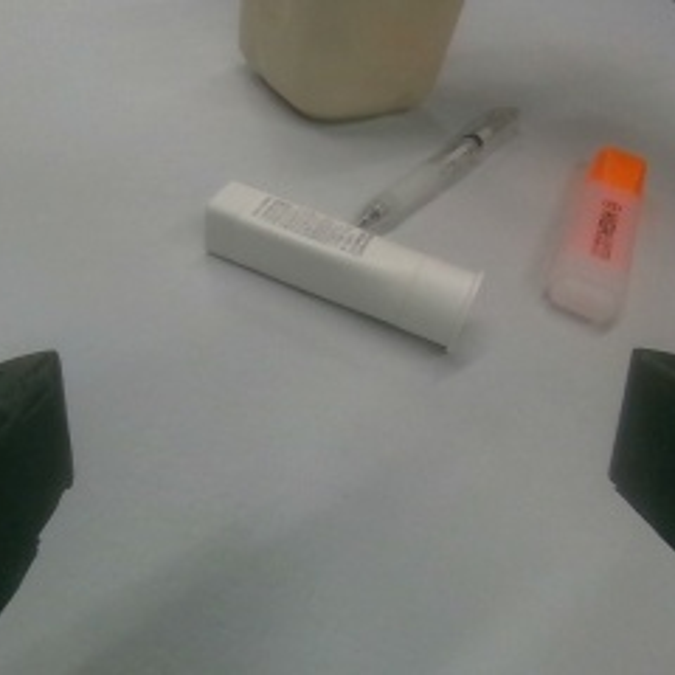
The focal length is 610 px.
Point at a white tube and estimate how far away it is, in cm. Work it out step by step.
Location: (271, 234)
Opposite edges: (208, 213), (468, 313)
Span in pixels = sqrt((468 - 208)^2 + (313 - 213)^2) = 279 px
True span ≈ 8.7 cm
Depth = focal length * true span / span in pixels = 610 * 8.7 / 279 = 19.0 cm
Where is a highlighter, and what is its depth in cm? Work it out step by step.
Location: (589, 274)
Opposite edges: (570, 223), (634, 245)
Span in pixels = sqrt((634 - 570)^2 + (245 - 223)^2) = 68 px
True span ≈ 2.5 cm
Depth = focal length * true span / span in pixels = 610 * 2.5 / 68 = 22.4 cm
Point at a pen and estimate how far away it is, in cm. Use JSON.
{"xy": [476, 139], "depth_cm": 28.0}
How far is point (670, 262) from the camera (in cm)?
24.8
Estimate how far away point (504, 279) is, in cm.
22.4
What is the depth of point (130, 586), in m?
0.131
